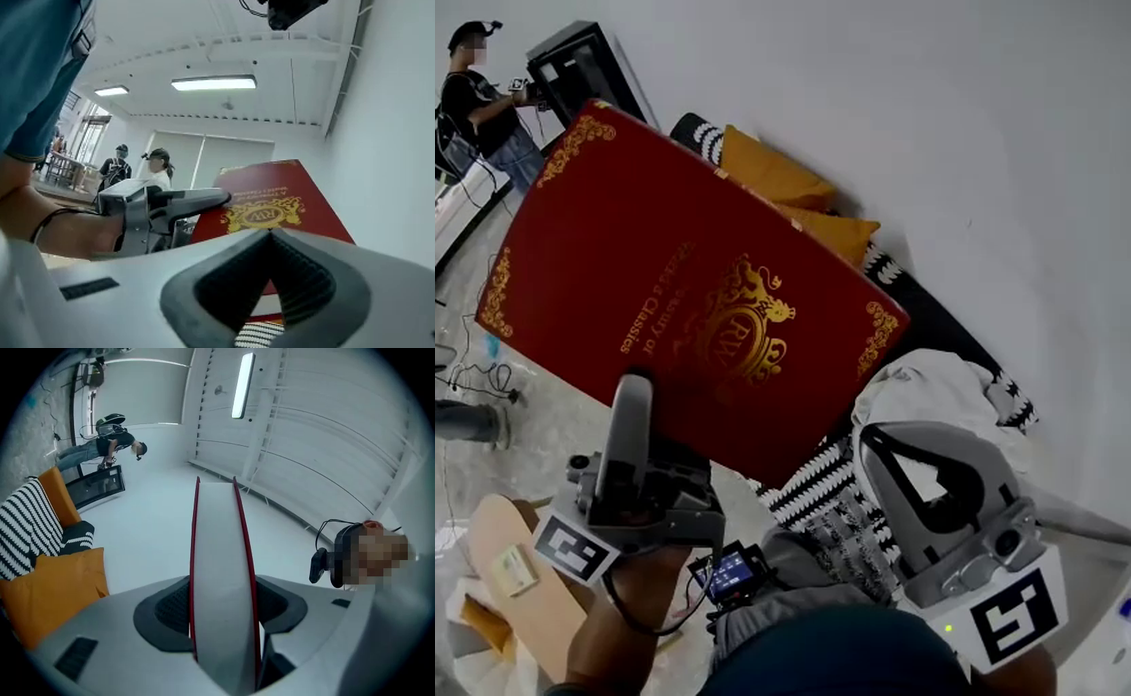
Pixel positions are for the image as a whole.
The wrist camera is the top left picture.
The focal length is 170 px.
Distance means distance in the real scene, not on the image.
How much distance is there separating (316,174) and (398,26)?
2509mm

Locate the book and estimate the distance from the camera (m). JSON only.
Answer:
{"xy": [269, 206], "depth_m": 0.217}

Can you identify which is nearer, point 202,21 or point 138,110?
point 202,21

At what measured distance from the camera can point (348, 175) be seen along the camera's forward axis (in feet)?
4.253

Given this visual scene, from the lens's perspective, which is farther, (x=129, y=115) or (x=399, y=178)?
(x=129, y=115)

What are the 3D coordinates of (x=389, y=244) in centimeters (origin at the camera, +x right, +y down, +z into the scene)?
(70.7, 35.1, 49.7)

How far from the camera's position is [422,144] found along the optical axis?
0.320 m

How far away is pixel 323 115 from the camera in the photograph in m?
2.332

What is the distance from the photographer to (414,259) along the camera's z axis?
31.3cm

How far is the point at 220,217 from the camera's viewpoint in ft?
0.737

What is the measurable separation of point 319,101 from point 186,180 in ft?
10.118

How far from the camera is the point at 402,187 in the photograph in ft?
1.463

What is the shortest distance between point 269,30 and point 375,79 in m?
1.123

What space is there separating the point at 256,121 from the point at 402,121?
2.954 metres

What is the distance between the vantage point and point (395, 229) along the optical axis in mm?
469

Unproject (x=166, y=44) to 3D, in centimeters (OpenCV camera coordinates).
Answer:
(-73.9, -156.2, 187.6)

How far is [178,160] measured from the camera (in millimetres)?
4139

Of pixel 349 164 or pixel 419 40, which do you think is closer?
pixel 419 40
